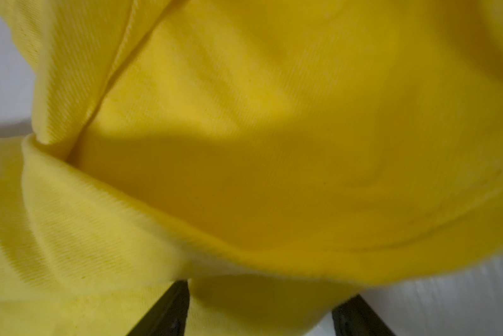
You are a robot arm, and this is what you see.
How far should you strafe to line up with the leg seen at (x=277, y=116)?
right by 9 mm
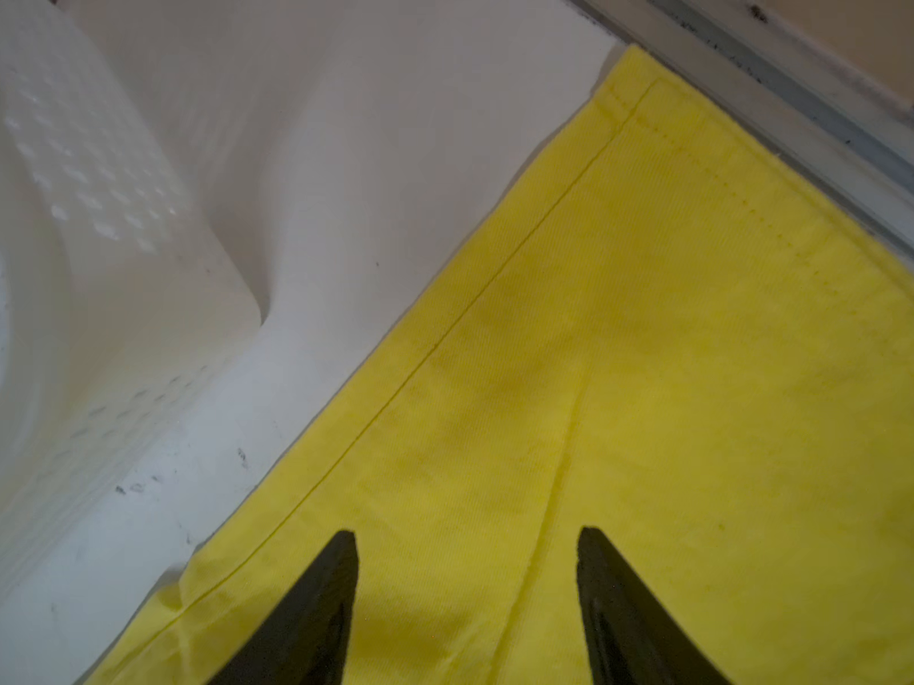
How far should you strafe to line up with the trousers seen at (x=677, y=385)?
right by 77 mm
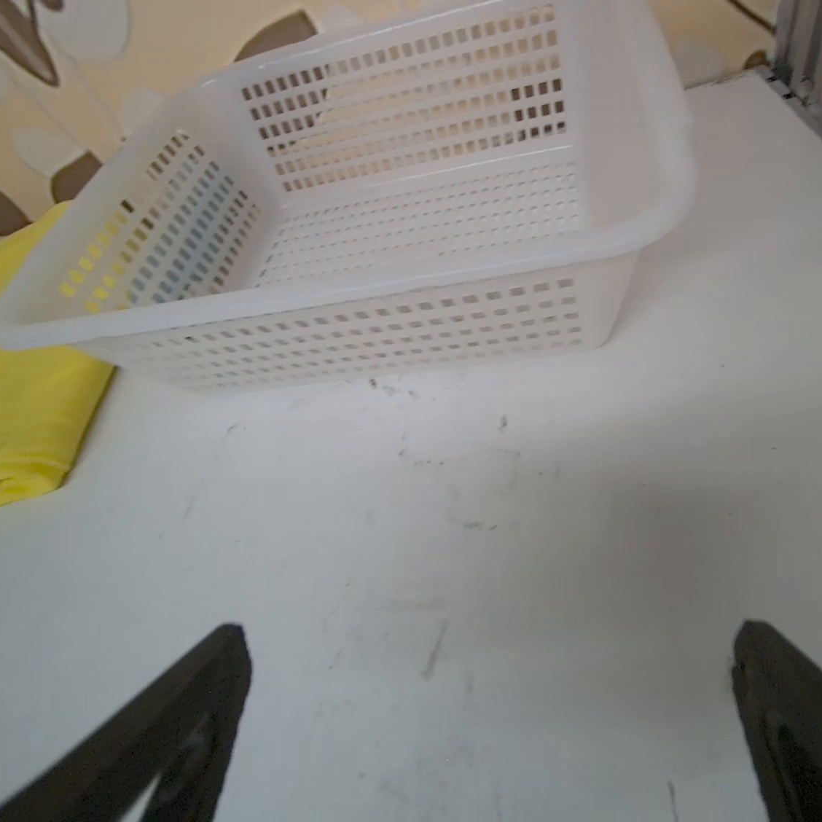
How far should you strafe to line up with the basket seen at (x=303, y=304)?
left by 81 mm
